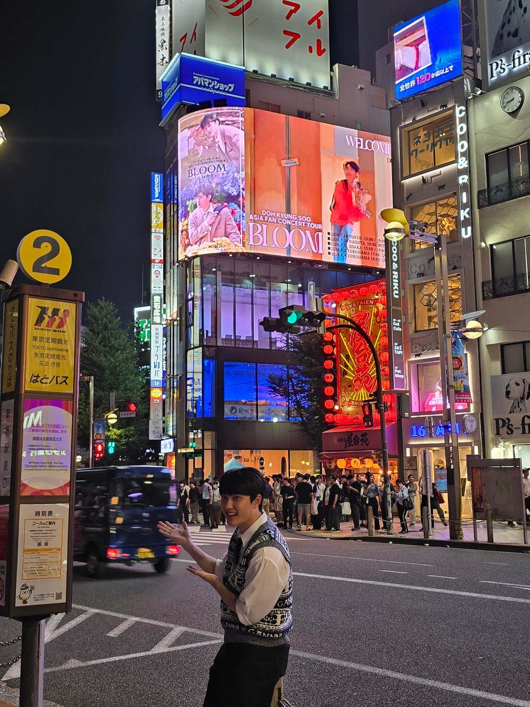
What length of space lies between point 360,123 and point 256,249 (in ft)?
57.9

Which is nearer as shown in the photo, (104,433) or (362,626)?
(362,626)

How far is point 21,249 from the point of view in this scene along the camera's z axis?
623 centimetres

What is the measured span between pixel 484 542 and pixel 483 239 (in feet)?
54.9

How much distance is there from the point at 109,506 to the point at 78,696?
25.9 ft

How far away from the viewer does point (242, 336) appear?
5627 centimetres

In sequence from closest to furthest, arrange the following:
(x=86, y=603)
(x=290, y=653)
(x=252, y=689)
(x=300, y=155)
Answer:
(x=252, y=689) → (x=290, y=653) → (x=86, y=603) → (x=300, y=155)

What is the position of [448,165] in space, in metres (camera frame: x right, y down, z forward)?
(8.43, -8.64, 37.47)

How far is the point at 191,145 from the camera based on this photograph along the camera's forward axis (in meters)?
53.6

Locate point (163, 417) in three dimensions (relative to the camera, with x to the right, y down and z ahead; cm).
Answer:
(-726, 456, 5862)

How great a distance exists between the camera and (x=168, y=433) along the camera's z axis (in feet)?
197

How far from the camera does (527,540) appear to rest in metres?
20.7

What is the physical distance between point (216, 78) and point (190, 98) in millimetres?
2833

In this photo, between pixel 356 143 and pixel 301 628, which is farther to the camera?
pixel 356 143

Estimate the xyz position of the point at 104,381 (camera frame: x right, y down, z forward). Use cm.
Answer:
(-1185, 205, 6059)

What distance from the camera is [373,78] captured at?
6835 cm

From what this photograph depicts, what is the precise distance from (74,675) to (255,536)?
493 cm

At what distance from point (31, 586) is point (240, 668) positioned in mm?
2289

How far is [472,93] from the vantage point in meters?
36.8

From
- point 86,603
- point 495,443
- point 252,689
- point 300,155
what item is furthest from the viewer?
point 300,155

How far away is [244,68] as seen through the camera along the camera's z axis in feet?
193

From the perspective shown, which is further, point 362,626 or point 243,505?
point 362,626

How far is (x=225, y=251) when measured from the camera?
5256cm
